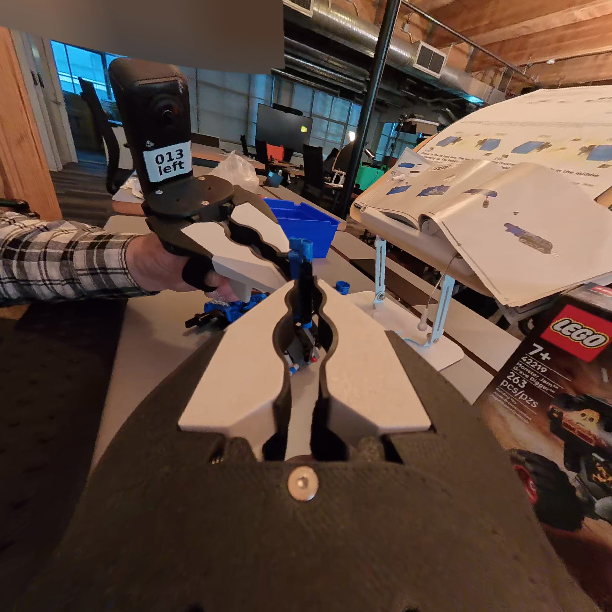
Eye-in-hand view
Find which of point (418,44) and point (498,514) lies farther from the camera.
point (418,44)
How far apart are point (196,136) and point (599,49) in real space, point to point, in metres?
6.25
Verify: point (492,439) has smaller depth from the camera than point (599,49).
yes
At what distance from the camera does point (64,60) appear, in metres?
4.34
